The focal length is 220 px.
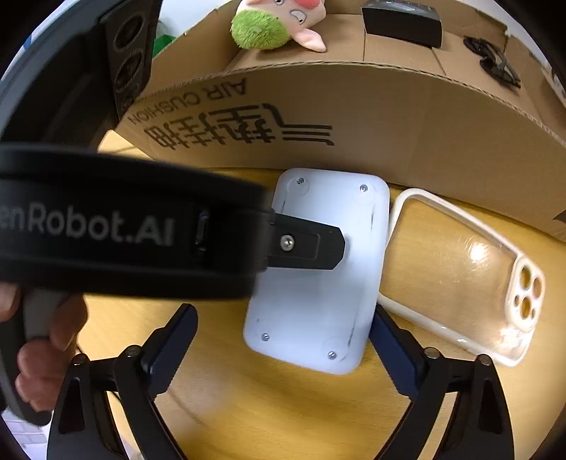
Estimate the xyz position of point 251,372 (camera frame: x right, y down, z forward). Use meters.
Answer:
(-0.017, 0.077, 0.113)

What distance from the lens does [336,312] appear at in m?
0.093

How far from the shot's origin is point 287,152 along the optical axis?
0.117m

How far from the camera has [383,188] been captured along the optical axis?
99 millimetres

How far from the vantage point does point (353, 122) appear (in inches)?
3.05

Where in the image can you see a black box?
[403, 21]

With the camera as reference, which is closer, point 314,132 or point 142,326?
point 314,132

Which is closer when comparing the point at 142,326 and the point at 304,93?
the point at 304,93

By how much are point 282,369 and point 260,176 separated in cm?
12.4

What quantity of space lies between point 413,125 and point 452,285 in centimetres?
8.5

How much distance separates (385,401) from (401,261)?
8.0 cm

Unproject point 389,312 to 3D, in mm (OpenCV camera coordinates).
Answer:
(58, 36, 100)

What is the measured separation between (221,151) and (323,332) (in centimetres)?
12.3

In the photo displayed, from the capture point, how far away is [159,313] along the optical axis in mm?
145

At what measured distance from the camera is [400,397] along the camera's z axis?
84 millimetres

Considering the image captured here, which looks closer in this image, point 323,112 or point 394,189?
point 323,112

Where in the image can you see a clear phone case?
(449,268)

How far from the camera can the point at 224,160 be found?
0.143 meters

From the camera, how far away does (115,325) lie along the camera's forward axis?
0.160m
